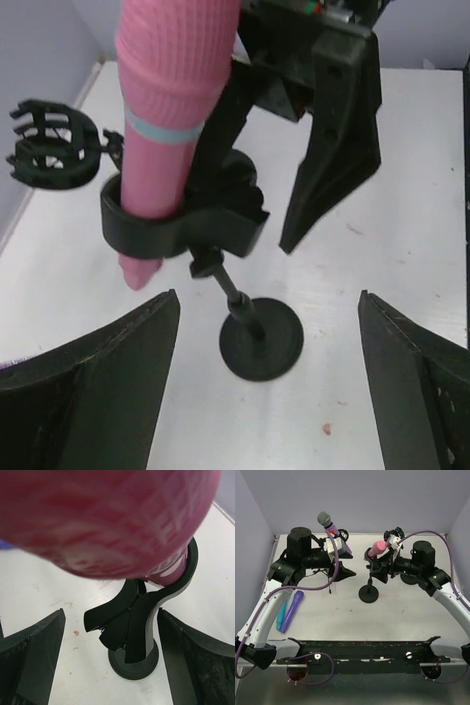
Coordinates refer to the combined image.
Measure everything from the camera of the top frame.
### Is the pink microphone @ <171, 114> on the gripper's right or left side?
Left.

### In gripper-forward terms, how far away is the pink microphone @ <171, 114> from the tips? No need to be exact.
That'd be 9 cm.

